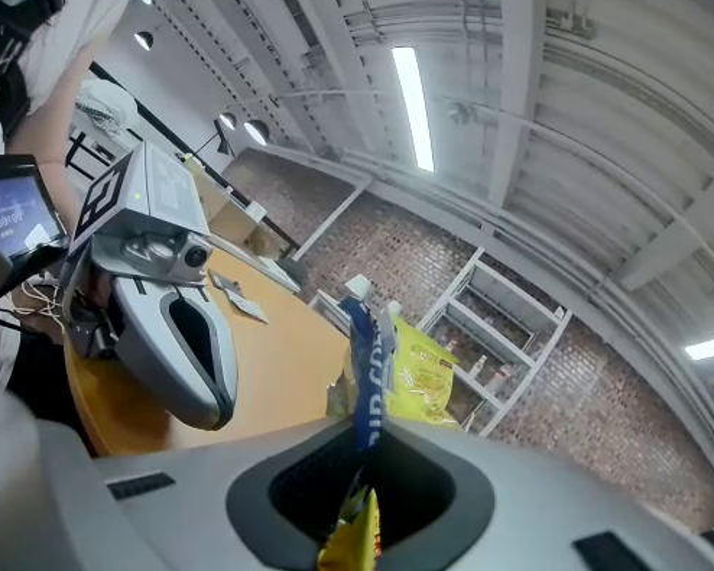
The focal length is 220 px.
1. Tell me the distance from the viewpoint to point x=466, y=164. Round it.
2.2m.
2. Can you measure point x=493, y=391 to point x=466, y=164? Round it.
2.4m.
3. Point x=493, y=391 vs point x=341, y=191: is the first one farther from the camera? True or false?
False.
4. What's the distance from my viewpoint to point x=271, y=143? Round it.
4.5m.
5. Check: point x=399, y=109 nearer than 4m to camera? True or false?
True.
